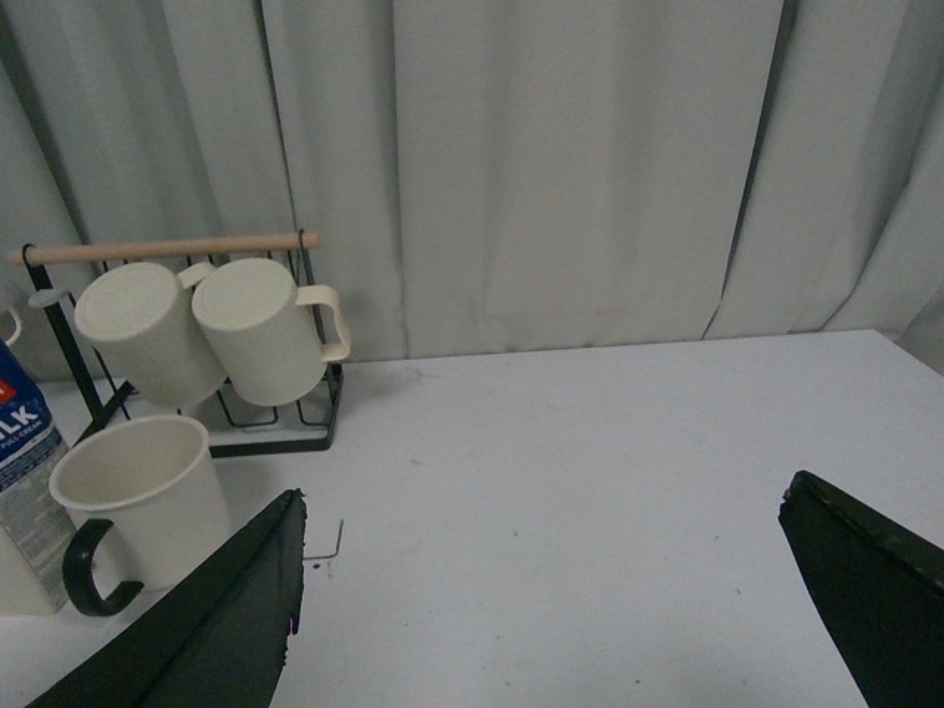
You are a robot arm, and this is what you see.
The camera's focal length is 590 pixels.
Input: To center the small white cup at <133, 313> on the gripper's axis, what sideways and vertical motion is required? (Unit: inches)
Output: Left by 10.1 inches and down by 4.4 inches.
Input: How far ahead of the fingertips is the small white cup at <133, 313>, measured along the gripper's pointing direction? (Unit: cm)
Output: Approx. 30.7 centimetres.
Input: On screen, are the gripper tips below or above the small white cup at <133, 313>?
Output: Below.
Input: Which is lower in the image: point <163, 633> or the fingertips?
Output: Point <163, 633>.
